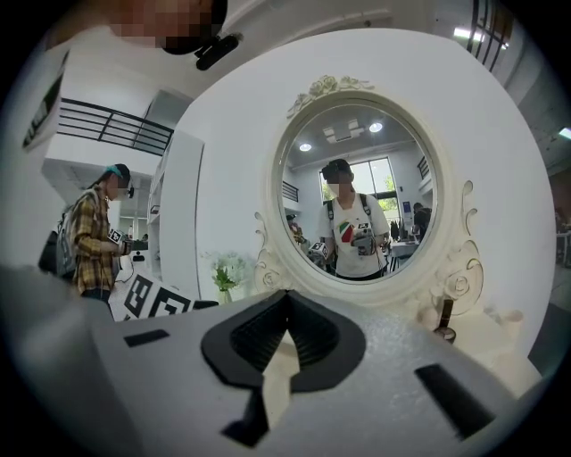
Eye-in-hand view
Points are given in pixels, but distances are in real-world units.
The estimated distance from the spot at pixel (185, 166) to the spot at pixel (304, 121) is 35.0 inches.
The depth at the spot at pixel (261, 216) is 17.5 inches.
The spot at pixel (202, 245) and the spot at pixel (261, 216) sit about 22.1 inches from each other.
